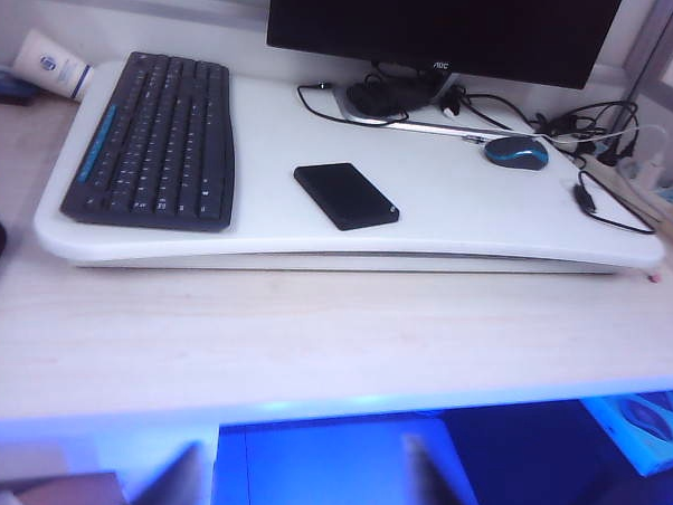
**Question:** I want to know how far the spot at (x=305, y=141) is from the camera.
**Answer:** Around 70 cm

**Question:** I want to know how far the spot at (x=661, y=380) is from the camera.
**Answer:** Around 54 cm

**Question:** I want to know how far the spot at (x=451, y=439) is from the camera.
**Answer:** Around 135 cm

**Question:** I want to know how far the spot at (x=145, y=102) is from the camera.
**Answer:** Around 65 cm

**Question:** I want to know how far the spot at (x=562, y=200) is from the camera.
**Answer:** Around 70 cm

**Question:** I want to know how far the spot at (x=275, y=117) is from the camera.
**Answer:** Around 74 cm

